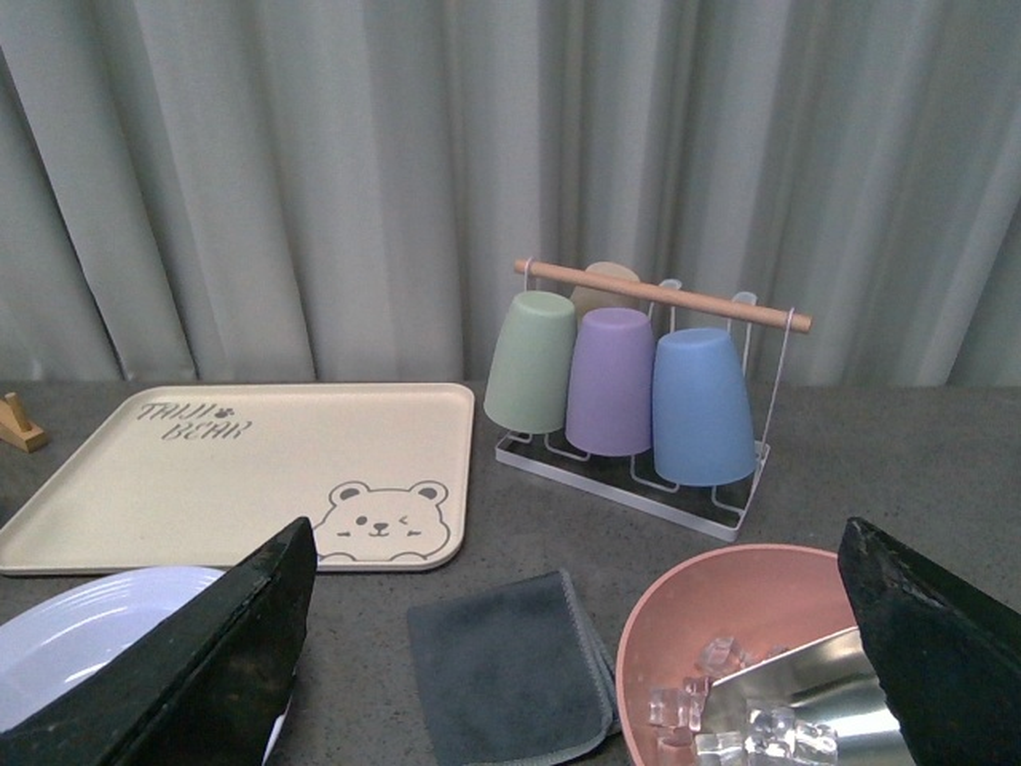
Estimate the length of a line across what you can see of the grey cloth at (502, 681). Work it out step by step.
Real size ~ 12.4 cm
Edges: (422, 701), (608, 655)
Size in the image = sqrt((608 - 422)**2 + (701 - 655)**2) = 192 px
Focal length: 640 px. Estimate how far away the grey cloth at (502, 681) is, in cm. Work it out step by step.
Depth = focal length * real size / size in the image = 640 * 12.4 / 192 = 41.3 cm
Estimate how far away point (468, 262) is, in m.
0.71
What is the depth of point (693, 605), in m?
0.38
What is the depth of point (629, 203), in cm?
67.1
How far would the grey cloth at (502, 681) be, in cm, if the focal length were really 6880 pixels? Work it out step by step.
Depth = focal length * real size / size in the image = 6880 * 12.4 / 192 = 444.3 cm
